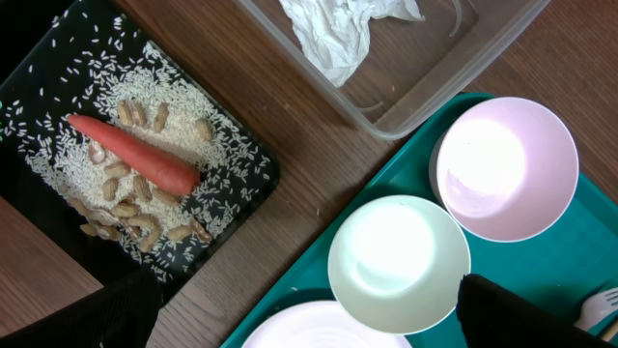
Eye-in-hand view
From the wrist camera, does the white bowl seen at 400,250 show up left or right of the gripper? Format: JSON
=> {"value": "right"}
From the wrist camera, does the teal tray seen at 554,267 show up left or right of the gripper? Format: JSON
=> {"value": "right"}
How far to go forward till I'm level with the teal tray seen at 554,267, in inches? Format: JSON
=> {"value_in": 6.5}
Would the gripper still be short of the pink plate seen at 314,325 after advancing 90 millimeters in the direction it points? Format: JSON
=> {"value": true}
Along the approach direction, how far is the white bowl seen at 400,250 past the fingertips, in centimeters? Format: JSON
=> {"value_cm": 16.4}
